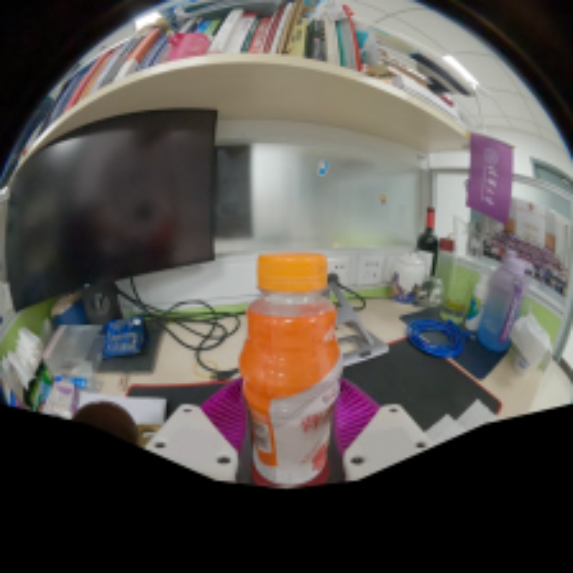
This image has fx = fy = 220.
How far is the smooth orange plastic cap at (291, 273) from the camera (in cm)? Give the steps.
Physical size ≈ 1.4 cm
Opposite edges: (291, 254), (291, 290)
Size in pixels = 290 - 254 = 36 px
Distance from the camera = focal length × physical size / size in pixels = 220 × 1.4 / 36 = 8.6 cm
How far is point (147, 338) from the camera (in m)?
0.390
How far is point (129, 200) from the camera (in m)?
0.294
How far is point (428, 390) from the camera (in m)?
0.282
